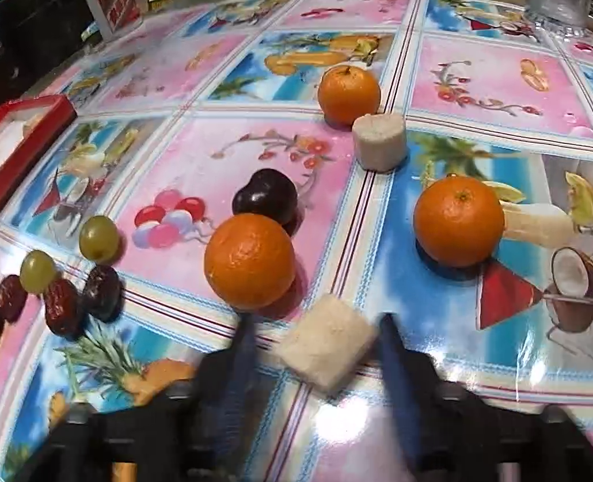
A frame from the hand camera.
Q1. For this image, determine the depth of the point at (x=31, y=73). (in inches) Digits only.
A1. 20

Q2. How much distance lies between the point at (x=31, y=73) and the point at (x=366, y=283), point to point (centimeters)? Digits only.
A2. 78

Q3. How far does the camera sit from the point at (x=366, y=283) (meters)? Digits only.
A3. 0.14

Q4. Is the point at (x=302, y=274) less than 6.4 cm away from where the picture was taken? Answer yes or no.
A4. no

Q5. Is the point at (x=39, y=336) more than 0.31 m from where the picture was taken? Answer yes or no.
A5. no

